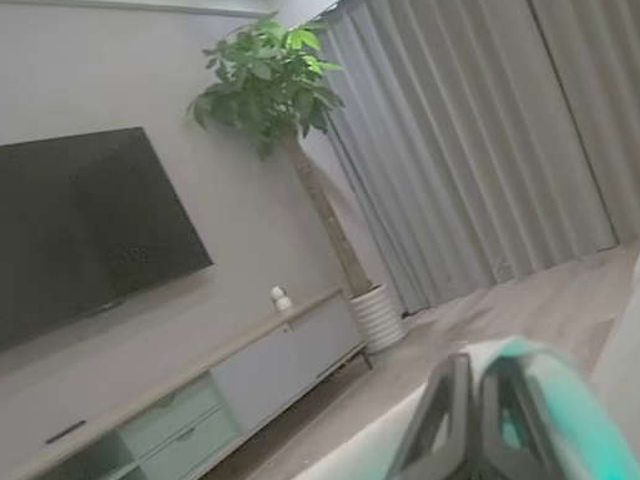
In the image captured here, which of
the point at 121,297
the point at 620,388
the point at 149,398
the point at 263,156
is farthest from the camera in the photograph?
the point at 263,156

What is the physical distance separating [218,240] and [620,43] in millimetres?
2501

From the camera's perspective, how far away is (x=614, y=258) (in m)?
3.33

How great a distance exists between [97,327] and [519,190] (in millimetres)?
2547

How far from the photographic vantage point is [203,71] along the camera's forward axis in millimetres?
3926

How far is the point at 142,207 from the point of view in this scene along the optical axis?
3174 mm

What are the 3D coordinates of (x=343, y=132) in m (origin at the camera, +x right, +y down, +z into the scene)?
(0.184, -0.753, 4.569)

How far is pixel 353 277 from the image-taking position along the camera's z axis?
3985mm

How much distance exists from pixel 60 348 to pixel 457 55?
2.77 meters

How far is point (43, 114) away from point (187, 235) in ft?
2.54

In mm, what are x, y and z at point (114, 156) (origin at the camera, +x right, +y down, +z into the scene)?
(-912, -367, 3179)

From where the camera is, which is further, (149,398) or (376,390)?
(376,390)

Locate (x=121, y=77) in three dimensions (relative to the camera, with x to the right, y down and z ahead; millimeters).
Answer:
(-945, -785, 3469)

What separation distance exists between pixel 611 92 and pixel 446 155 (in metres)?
1.14

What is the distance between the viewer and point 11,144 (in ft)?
9.52

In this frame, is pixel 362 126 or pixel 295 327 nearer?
pixel 295 327

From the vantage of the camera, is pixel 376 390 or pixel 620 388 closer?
pixel 620 388

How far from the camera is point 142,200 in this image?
3.19m

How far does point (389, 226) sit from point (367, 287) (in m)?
0.74

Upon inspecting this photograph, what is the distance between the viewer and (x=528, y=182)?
12.679ft

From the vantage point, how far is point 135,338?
2.95 meters

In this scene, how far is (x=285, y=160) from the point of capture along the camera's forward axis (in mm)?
4158

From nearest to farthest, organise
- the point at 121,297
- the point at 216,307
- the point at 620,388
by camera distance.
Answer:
1. the point at 620,388
2. the point at 121,297
3. the point at 216,307
